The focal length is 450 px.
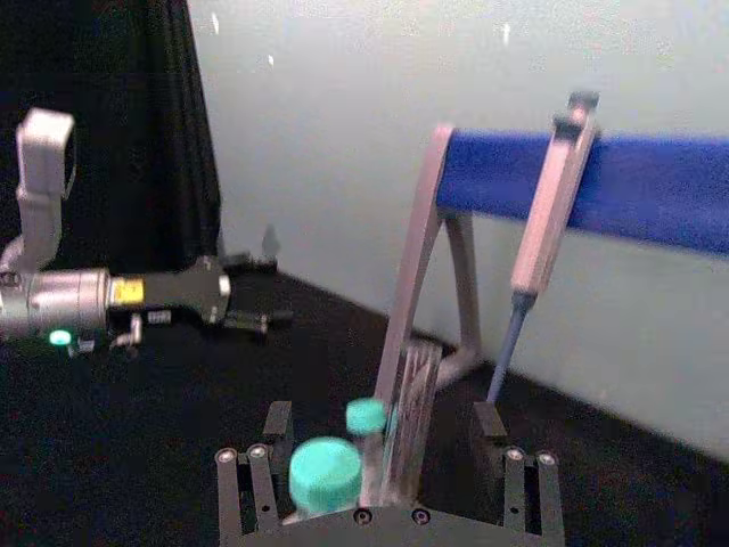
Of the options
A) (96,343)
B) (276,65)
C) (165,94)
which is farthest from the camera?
(165,94)

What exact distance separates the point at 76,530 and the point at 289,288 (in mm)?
499

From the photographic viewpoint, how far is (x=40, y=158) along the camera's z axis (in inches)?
10.66

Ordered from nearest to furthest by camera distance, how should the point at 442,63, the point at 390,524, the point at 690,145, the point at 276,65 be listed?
1. the point at 390,524
2. the point at 690,145
3. the point at 442,63
4. the point at 276,65

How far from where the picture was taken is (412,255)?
41.4 cm

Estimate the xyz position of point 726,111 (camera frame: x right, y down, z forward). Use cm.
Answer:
(27.7, -12.4, 33.8)

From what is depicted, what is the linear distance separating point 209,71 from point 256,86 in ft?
0.608

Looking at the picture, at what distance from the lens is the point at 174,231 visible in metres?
1.005

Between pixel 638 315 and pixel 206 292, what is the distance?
1.294ft

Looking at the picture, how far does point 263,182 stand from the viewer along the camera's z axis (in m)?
0.859

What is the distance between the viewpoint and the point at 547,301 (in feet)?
1.568

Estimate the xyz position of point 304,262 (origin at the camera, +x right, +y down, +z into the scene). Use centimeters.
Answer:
(-10.3, -2.0, 81.8)

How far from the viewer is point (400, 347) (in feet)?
1.388

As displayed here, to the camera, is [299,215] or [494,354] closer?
[494,354]

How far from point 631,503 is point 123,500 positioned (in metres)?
0.388

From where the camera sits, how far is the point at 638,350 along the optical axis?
0.421m

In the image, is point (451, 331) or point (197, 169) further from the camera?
point (197, 169)

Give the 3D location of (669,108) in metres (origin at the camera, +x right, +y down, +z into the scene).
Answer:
(0.251, -0.135, 0.363)

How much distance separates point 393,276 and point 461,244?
20.8 cm

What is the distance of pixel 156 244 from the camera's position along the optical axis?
1007 millimetres

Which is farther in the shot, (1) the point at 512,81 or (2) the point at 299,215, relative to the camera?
(2) the point at 299,215

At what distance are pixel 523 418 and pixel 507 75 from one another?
0.346 meters

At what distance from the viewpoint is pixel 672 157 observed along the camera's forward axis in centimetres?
27.6
